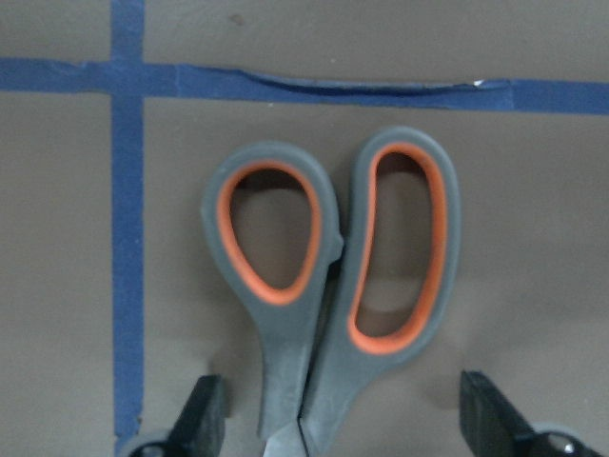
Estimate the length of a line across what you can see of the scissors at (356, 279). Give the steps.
Physical size: about 7.0 cm
Edge pixels: (247, 309), (458, 253)
Apparent size = sqrt((458 - 247)^2 + (309 - 253)^2) = 218 px
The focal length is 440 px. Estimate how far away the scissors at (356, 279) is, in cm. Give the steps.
Depth = focal length * physical size / apparent size = 440 * 7.0 / 218 = 14.1 cm
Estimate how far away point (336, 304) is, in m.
0.14
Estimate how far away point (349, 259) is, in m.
0.14
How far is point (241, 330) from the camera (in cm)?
14.5
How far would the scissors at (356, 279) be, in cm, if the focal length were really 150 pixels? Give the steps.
Depth = focal length * physical size / apparent size = 150 * 7.0 / 218 = 4.8 cm
